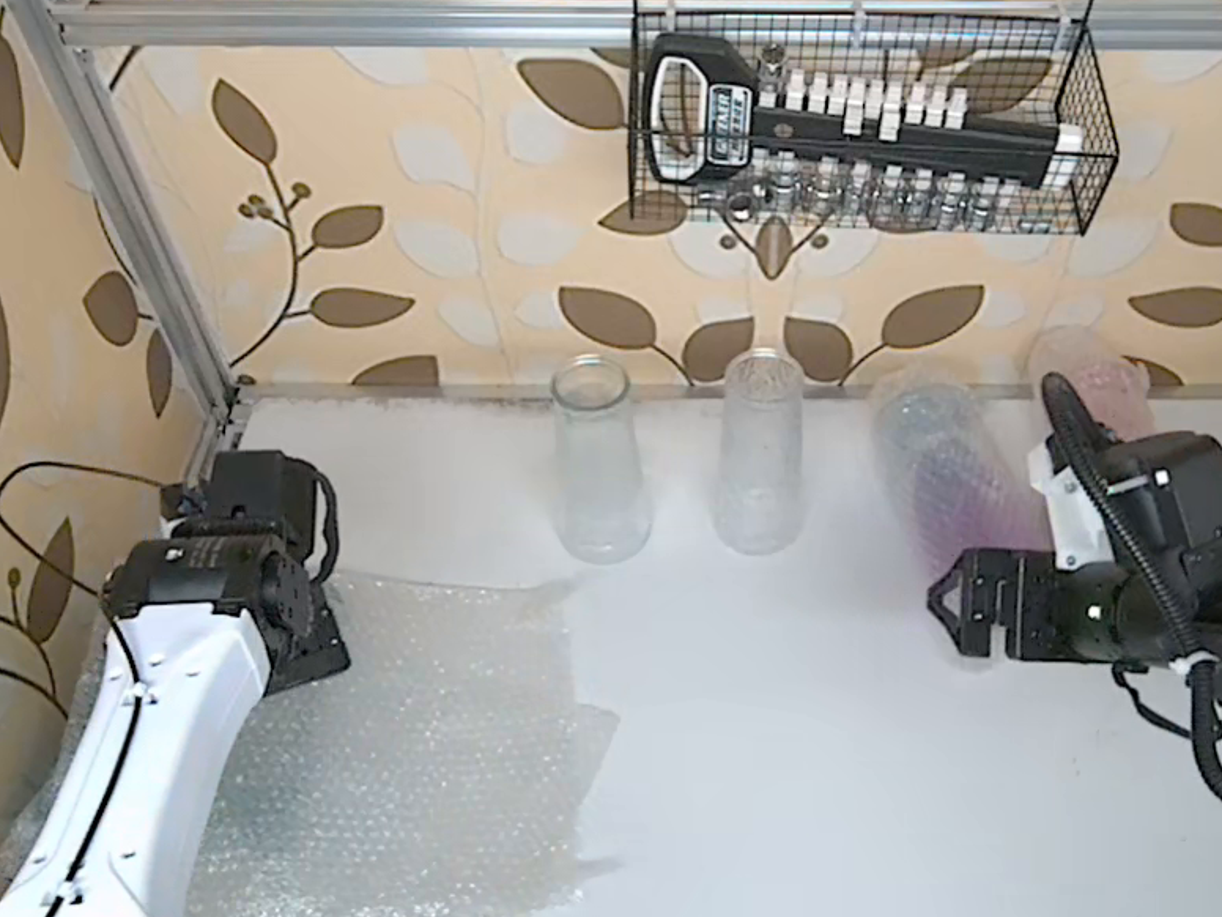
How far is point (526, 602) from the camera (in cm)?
104.8
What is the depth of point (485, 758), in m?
0.948
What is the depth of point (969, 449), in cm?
105.4
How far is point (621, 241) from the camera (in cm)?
111.7
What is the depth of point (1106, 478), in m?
0.601
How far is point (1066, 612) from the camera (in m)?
0.677
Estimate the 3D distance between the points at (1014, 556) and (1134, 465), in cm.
11.7
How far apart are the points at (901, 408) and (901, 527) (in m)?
0.115
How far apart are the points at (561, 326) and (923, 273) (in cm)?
37.2
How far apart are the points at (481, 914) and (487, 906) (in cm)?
0.7
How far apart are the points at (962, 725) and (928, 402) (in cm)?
30.3
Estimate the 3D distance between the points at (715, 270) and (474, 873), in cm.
60.6
